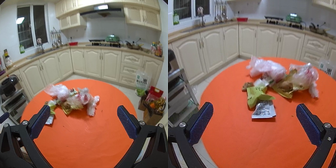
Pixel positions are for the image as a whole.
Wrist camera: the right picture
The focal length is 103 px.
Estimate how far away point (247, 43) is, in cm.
203.1
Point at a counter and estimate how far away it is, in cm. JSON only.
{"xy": [266, 40], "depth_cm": 180.7}
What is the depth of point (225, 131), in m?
0.25
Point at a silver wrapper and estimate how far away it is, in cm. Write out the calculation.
Position in the image: (263, 110)
Edges: (254, 110), (274, 109)
Span in pixels = sqrt((274 - 254)^2 + (110 - 109)^2) = 20 px
Real span: about 6.3 cm
Depth = focal length * real span / span in pixels = 103 * 6.3 / 20 = 32.4 cm
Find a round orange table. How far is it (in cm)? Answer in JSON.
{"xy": [237, 139], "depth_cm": 23.8}
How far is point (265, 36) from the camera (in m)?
1.78
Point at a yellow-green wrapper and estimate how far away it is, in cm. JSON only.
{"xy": [255, 94], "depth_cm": 33.5}
